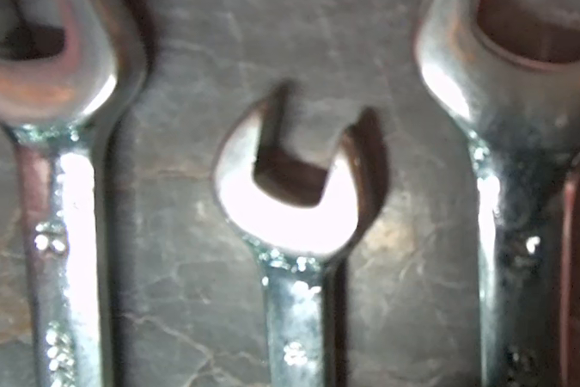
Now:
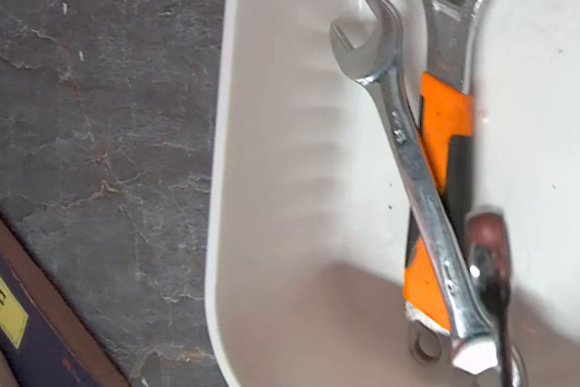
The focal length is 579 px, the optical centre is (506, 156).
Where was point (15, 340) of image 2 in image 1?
out of view
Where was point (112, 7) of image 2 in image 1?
out of view
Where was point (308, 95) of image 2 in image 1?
out of view
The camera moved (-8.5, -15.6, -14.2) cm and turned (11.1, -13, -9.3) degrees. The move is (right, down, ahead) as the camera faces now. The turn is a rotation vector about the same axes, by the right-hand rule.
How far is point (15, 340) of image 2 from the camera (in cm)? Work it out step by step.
In image 1: out of view, so can't triangulate
Depth ≈ 36.4 cm
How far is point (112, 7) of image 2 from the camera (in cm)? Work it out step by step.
In image 1: out of view, so can't triangulate
Depth ≈ 33.3 cm
